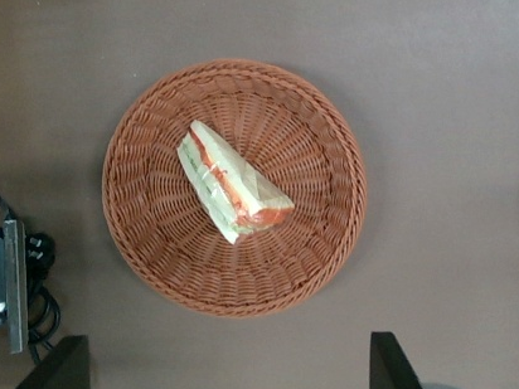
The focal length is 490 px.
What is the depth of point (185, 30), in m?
0.57
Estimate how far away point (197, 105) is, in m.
0.57
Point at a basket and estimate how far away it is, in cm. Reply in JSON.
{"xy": [134, 228], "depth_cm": 56.3}
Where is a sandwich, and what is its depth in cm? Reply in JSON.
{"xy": [232, 183], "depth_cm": 49.0}
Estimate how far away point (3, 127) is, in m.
0.58
